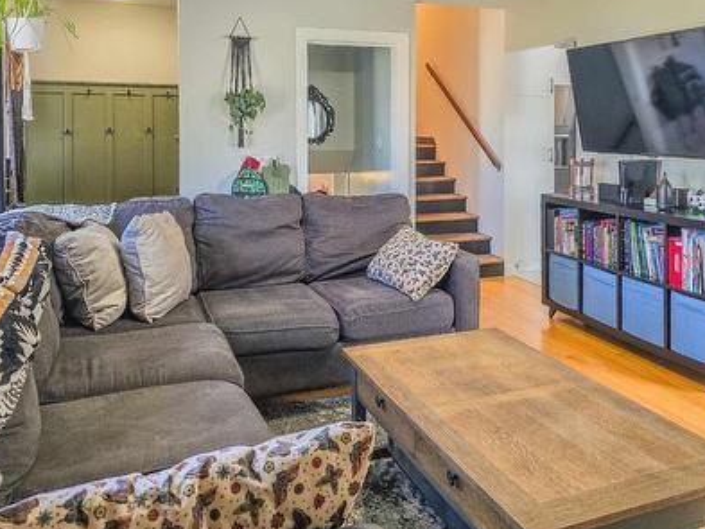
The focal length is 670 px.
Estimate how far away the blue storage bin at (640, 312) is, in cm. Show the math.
Edges: (622, 277), (663, 346)
Physical size ≈ 45.9 cm
Size in pixels = √((663 - 622)² + (346 - 277)²) = 80 px
Distance = focal length × physical size / size in pixels = 670 × 45.9 / 80 = 384.4 cm
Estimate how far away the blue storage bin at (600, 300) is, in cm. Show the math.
Edges: (584, 265), (616, 327)
Physical size ≈ 43.8 cm
Size in pixels = √((616 - 584)² + (327 - 265)²) = 70 px
Distance = focal length × physical size / size in pixels = 670 × 43.8 / 70 = 419.2 cm
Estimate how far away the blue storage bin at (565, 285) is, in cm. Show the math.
Edges: (563, 256), (563, 307)
Physical size ≈ 34.3 cm
Size in pixels = 307 - 256 = 51 px
Distance = focal length × physical size / size in pixels = 670 × 34.3 / 51 = 450.6 cm
